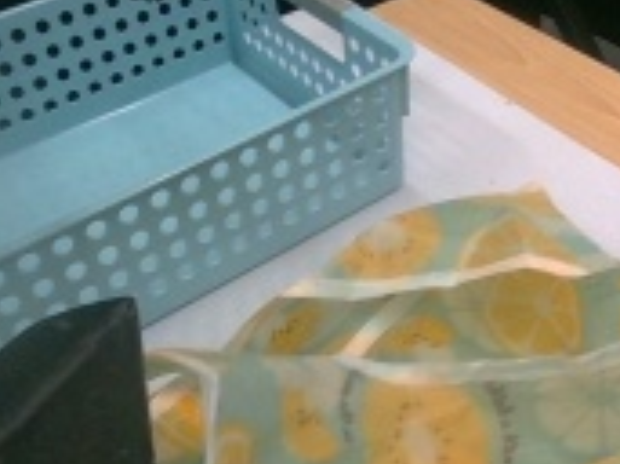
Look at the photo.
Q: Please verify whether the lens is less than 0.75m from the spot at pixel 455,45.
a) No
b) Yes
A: b) Yes
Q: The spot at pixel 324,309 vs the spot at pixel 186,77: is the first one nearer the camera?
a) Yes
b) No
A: a) Yes
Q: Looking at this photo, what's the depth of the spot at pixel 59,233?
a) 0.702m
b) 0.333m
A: b) 0.333m
